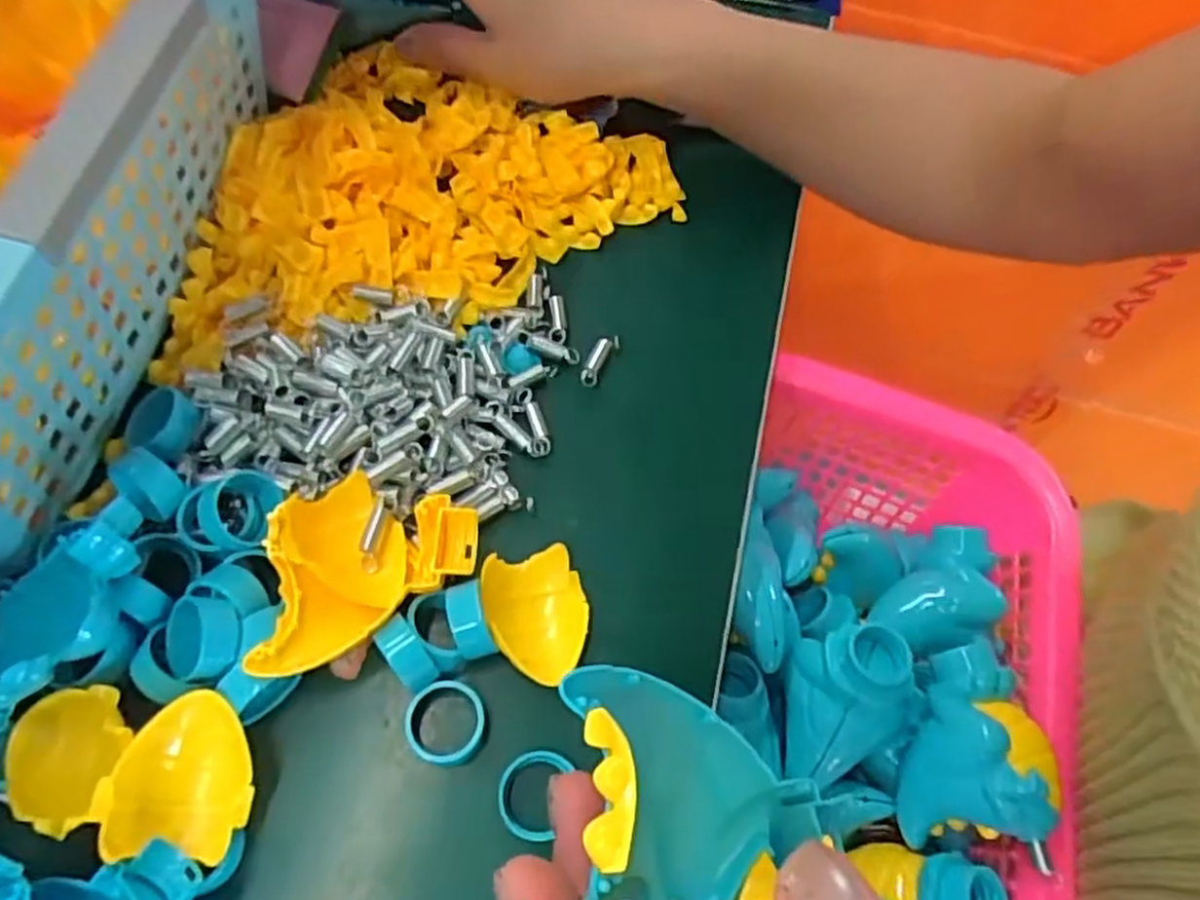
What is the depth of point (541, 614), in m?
0.256
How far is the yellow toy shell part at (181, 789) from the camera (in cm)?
22.5
